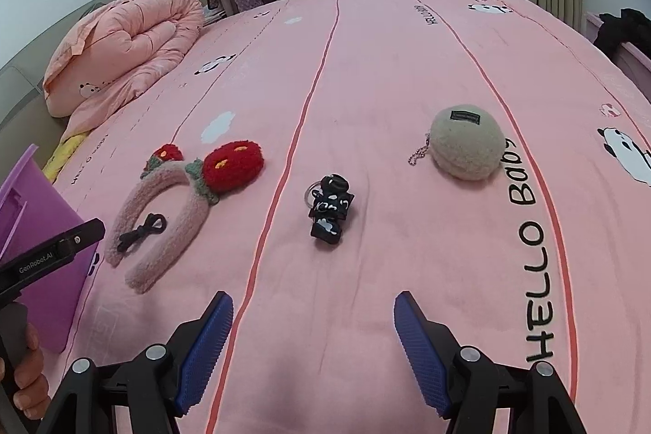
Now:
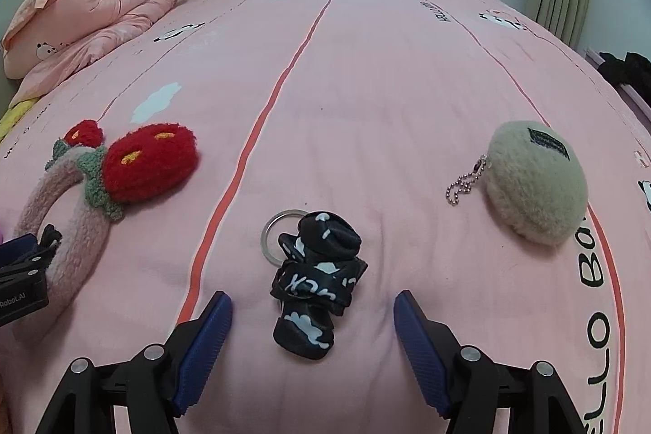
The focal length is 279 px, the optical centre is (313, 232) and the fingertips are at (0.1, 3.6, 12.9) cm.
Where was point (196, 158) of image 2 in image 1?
[263, 160]
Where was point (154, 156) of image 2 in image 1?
[237, 162]
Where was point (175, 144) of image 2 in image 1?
[248, 153]
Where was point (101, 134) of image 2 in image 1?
[180, 153]
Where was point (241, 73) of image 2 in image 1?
[278, 99]
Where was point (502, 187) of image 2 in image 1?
[435, 149]
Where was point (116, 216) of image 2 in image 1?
[214, 200]
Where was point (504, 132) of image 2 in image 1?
[438, 116]
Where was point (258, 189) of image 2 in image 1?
[300, 172]
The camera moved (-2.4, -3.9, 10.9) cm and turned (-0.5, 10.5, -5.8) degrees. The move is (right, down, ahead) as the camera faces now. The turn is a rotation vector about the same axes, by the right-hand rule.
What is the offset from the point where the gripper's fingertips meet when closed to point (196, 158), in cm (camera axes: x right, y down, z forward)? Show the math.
In image 1: (263, 160)
Lens distortion: too large to triangulate
Estimated depth ≈ 16.1 cm
Right of the camera ≈ -7.4 cm
Down from the camera ≈ -4.7 cm
Offset = (right, down, depth) - fingertips = (-7.4, -4.7, 16.1) - (0.1, 3.6, 12.9) = (-7.5, -8.3, 3.2) cm
Would the fingertips close on that exact spot? no
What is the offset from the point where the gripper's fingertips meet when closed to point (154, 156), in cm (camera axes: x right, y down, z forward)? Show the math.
In image 1: (237, 162)
Lens distortion: too large to triangulate
Estimated depth ≈ 13.8 cm
Right of the camera ≈ -9.2 cm
Down from the camera ≈ -4.4 cm
Offset = (right, down, depth) - fingertips = (-9.2, -4.4, 13.8) - (0.1, 3.6, 12.9) = (-9.3, -8.0, 0.9) cm
Would the fingertips close on that exact spot? no
